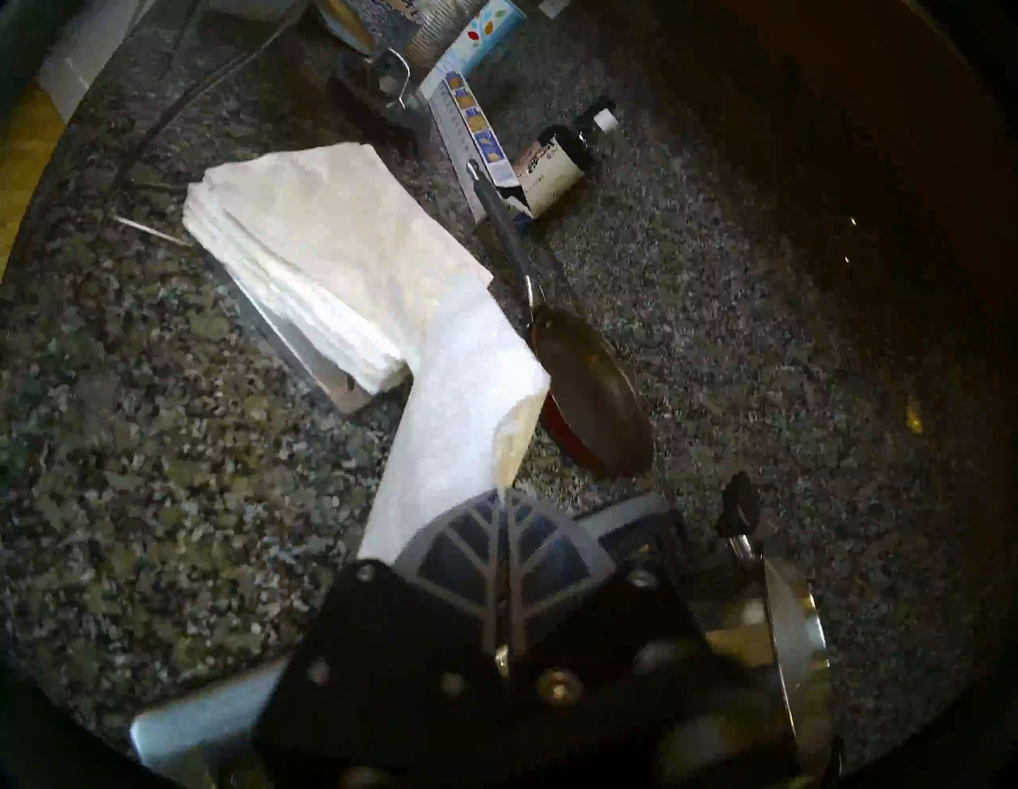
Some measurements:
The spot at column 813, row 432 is 0.197 m above the countertop.
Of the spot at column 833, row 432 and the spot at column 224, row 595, the spot at column 224, row 595 is lower.
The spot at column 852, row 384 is 0.261 m above the countertop.
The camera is 0.210 m above the countertop.
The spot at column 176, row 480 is 0.000 m above the countertop.
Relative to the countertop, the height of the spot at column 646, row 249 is 0.132 m.
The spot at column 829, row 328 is 0.269 m above the countertop.
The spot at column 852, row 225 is 0.360 m above the countertop.
